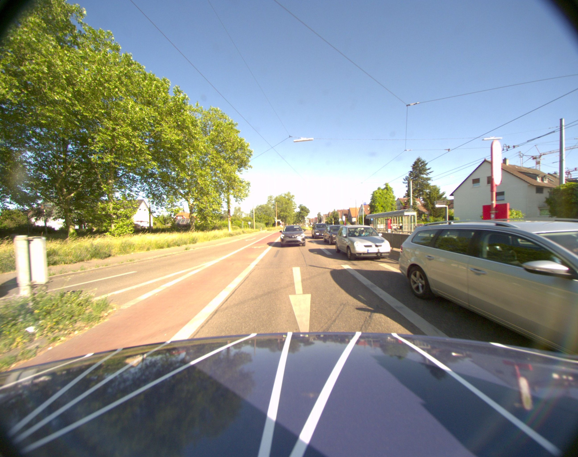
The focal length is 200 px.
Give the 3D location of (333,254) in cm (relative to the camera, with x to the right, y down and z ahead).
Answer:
(242, 134, 1139)

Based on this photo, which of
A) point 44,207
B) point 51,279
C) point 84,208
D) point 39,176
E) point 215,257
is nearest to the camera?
point 51,279

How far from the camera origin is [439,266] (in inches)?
134

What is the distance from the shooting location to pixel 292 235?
1412cm

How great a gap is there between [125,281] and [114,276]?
4.80ft

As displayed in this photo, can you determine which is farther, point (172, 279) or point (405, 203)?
point (405, 203)

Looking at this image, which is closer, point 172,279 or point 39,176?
point 172,279

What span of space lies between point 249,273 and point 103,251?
34.4ft

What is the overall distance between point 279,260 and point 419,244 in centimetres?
666

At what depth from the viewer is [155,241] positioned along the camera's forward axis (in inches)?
583

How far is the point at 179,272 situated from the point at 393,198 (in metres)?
62.4

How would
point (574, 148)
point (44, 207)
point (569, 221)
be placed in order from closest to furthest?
point (569, 221) → point (44, 207) → point (574, 148)

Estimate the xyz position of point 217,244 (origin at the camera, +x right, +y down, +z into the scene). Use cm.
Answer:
(-712, 127, 1974)

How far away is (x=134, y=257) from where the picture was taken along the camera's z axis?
12.1 metres

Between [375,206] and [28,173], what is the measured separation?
61.6m

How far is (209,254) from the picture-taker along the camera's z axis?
1338 cm

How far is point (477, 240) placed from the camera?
308cm

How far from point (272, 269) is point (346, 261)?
3.50 metres

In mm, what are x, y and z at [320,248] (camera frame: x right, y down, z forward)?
(2179, 1247, 14701)

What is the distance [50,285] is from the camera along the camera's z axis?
22.9ft

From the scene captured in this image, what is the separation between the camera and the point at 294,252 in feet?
42.5

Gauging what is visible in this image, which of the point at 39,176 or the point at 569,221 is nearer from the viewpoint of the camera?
the point at 569,221

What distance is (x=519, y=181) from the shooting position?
100.0 ft
